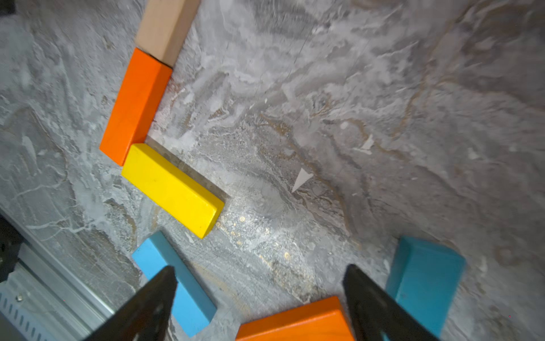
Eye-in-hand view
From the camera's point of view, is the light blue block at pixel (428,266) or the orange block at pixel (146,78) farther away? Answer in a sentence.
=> Of the orange block at pixel (146,78) and the light blue block at pixel (428,266), the more remote from the camera is the orange block.
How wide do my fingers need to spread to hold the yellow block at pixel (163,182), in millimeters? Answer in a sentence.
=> To grasp the yellow block at pixel (163,182), the gripper must open about 32 mm.
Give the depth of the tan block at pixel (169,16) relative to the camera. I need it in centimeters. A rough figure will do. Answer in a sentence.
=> The camera sees the tan block at pixel (169,16) at a depth of 14 cm.
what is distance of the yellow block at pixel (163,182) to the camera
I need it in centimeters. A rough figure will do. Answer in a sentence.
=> The yellow block at pixel (163,182) sits 15 cm from the camera.
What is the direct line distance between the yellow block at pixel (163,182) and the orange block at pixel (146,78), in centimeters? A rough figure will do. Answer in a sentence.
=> From the yellow block at pixel (163,182) to the orange block at pixel (146,78) it is 8 cm.
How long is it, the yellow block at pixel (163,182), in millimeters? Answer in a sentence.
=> Measured along its longest side, the yellow block at pixel (163,182) is about 91 mm.
